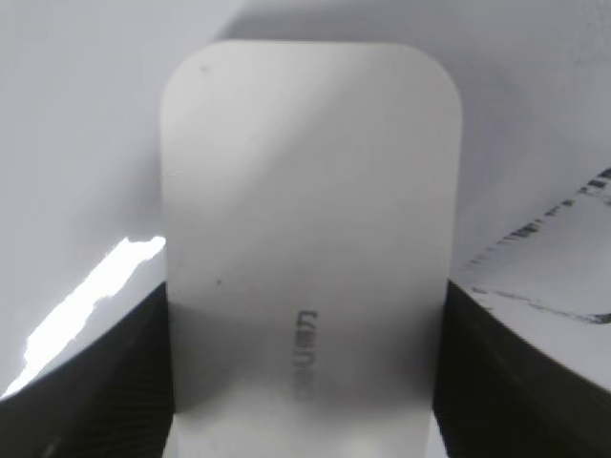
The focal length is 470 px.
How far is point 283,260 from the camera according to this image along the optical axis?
0.096 metres

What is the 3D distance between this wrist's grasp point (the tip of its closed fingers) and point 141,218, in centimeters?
5.4

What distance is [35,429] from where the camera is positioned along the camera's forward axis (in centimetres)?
6.1

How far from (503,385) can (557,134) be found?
0.080 m

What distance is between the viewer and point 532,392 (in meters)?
0.072

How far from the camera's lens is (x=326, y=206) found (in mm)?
94

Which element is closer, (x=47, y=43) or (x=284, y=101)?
(x=284, y=101)

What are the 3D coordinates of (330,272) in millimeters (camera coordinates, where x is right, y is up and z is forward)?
(5, -13, 97)

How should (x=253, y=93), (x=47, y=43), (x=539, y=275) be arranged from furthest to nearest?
(x=539, y=275), (x=47, y=43), (x=253, y=93)

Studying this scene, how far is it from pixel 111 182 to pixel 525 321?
13.1 cm

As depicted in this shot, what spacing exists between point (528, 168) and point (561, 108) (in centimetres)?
1.8

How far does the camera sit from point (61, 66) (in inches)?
4.82

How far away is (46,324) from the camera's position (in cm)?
14.8

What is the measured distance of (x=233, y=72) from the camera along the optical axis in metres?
0.090

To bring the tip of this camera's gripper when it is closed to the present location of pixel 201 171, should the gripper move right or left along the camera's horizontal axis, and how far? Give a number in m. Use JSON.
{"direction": "left", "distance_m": 0.020}

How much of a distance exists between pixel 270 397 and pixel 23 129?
97mm

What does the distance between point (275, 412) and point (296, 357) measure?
0.014 metres

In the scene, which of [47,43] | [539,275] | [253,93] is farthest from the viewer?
[539,275]

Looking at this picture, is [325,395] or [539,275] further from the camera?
[539,275]

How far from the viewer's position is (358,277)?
0.320 feet

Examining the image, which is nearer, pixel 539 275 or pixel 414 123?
pixel 414 123

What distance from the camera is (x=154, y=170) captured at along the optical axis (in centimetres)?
13.1

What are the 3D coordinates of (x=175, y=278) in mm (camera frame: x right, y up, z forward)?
(-28, -14, 98)

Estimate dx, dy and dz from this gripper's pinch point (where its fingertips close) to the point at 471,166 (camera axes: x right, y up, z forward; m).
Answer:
(0.047, 0.038, 0.010)

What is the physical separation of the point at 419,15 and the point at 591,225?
0.078m

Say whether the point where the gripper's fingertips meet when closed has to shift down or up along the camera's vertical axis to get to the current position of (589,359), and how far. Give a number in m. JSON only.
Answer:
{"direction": "down", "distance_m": 0.022}

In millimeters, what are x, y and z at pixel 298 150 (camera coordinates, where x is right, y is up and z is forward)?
(-2, 12, 93)
